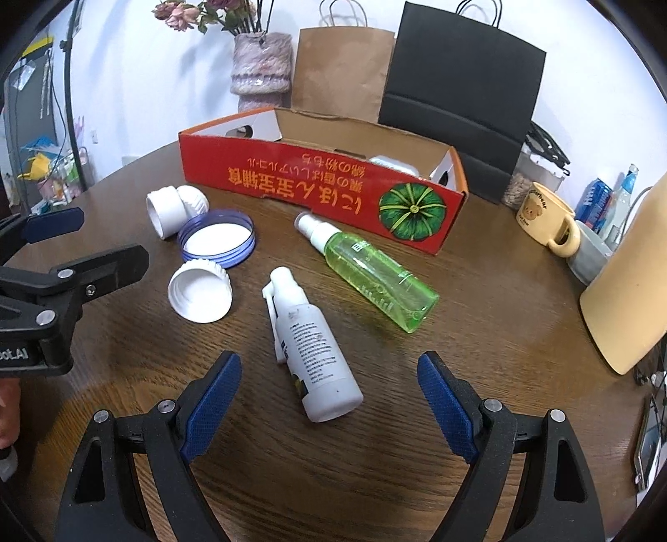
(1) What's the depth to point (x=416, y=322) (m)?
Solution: About 0.150 m.
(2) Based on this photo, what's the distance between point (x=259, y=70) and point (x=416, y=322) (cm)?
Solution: roughly 52.5 cm
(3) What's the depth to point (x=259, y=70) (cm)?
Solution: Point (x=259, y=70) sits about 36.0 cm away.
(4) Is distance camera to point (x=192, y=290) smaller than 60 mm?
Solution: no
